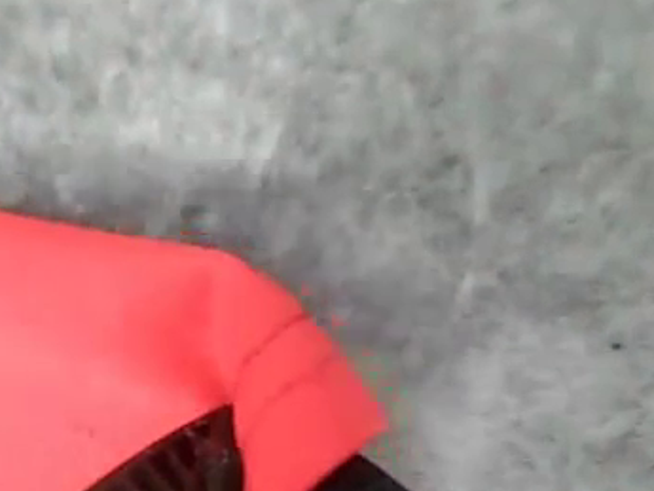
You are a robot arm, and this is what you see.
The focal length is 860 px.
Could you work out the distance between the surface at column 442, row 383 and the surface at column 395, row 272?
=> roughly 0.9 in
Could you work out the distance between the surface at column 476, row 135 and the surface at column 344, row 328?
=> roughly 1.5 in
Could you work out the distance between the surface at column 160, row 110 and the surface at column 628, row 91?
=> roughly 2.6 in
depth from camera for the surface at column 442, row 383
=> roughly 5.6 in
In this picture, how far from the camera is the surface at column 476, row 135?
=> roughly 5.0 in
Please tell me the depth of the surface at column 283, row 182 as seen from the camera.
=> roughly 5.1 in
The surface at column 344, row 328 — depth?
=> roughly 5.4 in
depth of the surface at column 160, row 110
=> roughly 4.9 in
